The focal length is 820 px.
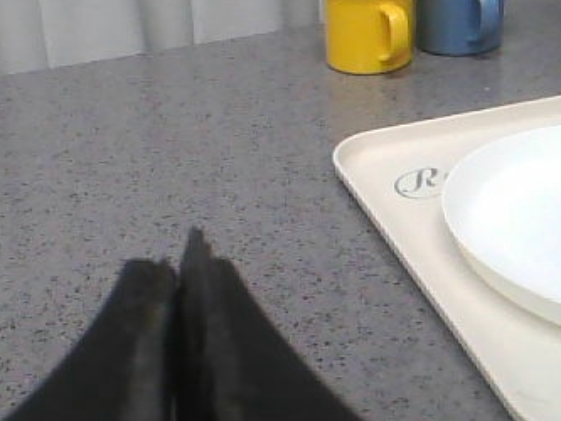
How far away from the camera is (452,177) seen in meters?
0.454

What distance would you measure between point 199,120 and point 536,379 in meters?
0.323

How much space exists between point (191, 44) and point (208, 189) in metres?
0.285

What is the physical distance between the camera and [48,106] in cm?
64.7

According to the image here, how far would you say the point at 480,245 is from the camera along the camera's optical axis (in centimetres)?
42.9

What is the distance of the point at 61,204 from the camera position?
0.506m

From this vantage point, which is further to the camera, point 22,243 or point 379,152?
point 379,152

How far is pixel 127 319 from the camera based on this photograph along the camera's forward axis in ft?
0.330

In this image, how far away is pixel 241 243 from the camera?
0.456 m

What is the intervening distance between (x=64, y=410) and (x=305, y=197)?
0.417 m

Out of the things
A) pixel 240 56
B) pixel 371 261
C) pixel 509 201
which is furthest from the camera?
pixel 240 56

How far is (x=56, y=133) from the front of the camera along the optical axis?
60.0 cm

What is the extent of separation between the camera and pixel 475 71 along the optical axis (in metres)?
0.644

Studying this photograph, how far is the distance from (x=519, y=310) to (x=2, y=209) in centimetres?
30.4

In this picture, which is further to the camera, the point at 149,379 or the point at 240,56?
the point at 240,56

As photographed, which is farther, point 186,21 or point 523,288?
point 186,21

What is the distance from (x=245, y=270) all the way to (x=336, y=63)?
0.283 metres

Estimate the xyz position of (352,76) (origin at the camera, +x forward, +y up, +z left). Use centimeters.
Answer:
(65.3, 10.5, -5.7)

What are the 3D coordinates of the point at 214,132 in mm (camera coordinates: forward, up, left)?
(583, 55, 46)

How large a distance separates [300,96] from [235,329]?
537 millimetres

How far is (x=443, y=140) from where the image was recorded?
538mm

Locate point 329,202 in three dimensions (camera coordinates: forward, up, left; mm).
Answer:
(487, 5, -28)

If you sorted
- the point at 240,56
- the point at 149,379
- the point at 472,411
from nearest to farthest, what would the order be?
the point at 149,379 < the point at 472,411 < the point at 240,56
